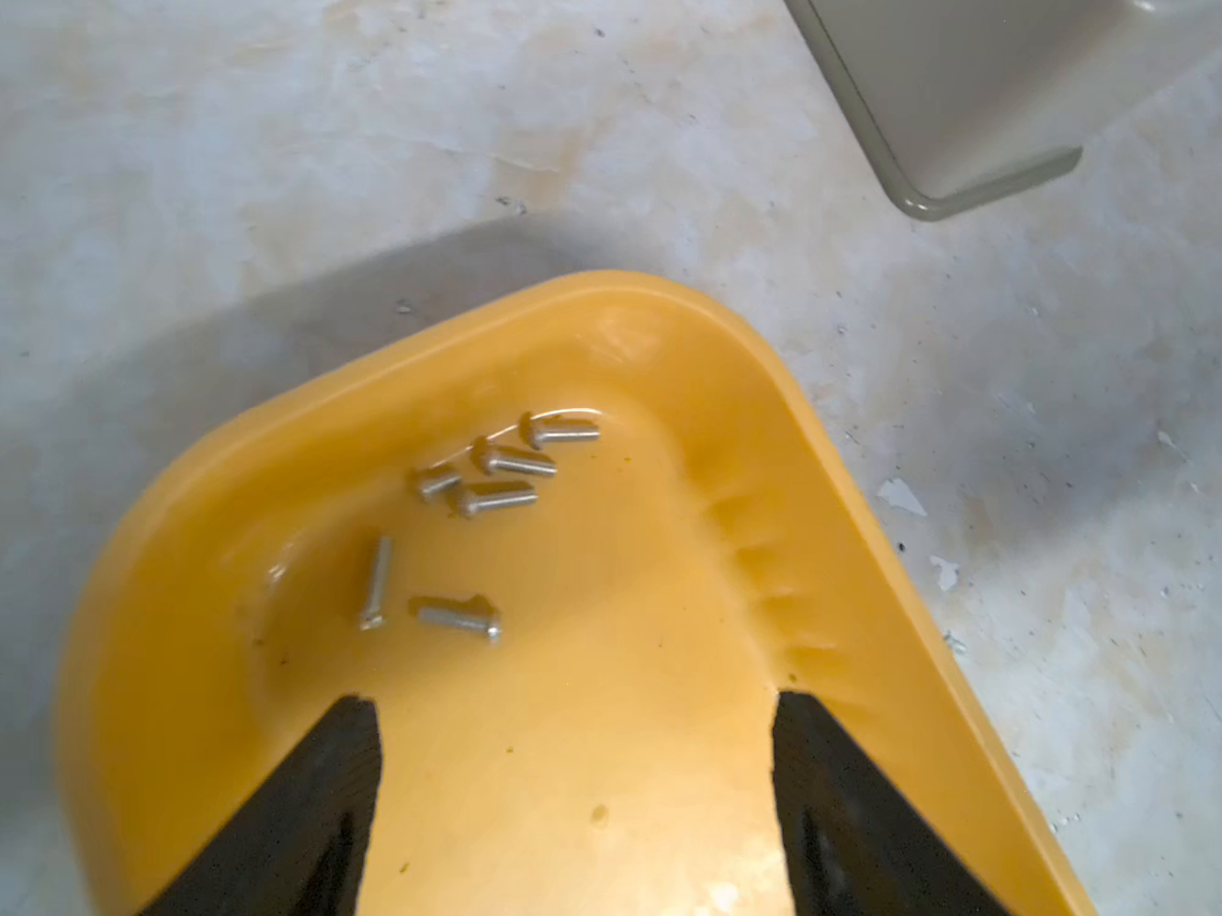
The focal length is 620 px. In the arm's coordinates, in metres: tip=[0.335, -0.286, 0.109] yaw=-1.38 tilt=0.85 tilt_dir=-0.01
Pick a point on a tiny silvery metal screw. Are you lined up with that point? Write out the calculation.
Tiny silvery metal screw: at (484, 626)
Spot straight below the gripper: (525, 671)
Offset right in the picture ≈ -0.012 m
Offset up in the picture ≈ 0.011 m
Picture right, in the arm's axes = (cos(yaw), sin(yaw)) = (cos(-1.38), sin(-1.38)) = (0.190, -0.982)
Picture up, in the arm's axes = (-sin(yaw), cos(yaw)) = (0.982, 0.190)
Move = offset right * picture right + offset up * picture up = -0.012 * (0.190, -0.982) + 0.011 * (0.982, 0.190) = (0.009, 0.014) m
New position = tip + move = (0.335, -0.286) + (0.009, 0.014) = (0.344, -0.272) m
Length of the move = sqrt(0.009^2 + 0.014^2) = 0.017 m
Lined up (within 0.02 m)? 0.017 < 0.02, so yes
